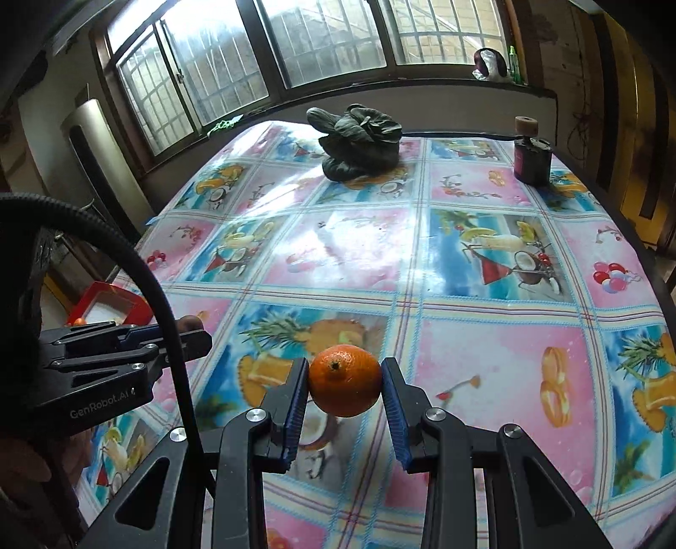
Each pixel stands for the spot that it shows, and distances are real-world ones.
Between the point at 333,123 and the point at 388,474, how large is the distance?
462mm

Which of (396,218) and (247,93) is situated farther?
(247,93)

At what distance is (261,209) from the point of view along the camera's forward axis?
36.5cm

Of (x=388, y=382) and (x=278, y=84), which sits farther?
(x=278, y=84)

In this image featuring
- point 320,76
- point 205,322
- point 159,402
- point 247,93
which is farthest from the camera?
point 247,93

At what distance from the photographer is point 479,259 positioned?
0.646ft

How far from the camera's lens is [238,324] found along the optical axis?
0.22 meters

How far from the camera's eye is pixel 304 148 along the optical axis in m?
0.45

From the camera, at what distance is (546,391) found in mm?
114

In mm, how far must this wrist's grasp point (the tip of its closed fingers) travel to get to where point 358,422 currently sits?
38

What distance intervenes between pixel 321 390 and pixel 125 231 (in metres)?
2.13

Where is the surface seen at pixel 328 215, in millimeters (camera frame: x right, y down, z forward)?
(-14, -101, 299)

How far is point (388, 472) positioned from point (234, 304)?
19.5 cm

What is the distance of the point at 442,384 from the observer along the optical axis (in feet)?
0.46

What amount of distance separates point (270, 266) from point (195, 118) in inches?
68.23

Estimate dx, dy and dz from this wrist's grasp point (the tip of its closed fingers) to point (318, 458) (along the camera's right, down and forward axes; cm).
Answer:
(-1.4, 5.5, 0.1)

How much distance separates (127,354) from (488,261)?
26.5 centimetres

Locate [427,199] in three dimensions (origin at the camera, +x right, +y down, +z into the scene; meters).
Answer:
(0.100, -0.116, 0.273)

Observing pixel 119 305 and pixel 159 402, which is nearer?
pixel 159 402

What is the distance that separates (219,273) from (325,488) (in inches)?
9.78

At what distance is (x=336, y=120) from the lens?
0.37 metres

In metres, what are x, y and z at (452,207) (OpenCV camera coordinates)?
(0.123, -0.102, 0.255)

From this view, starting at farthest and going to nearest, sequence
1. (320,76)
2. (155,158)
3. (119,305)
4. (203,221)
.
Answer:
1. (155,158)
2. (320,76)
3. (203,221)
4. (119,305)

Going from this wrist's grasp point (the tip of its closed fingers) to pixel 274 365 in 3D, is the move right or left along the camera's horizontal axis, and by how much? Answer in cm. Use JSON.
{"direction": "left", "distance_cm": 4.8}

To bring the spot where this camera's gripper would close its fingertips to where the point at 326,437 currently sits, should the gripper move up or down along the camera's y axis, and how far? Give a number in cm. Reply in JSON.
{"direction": "down", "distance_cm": 4.4}

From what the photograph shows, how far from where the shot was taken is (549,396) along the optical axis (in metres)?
0.11

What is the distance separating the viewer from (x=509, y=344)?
14.3 centimetres
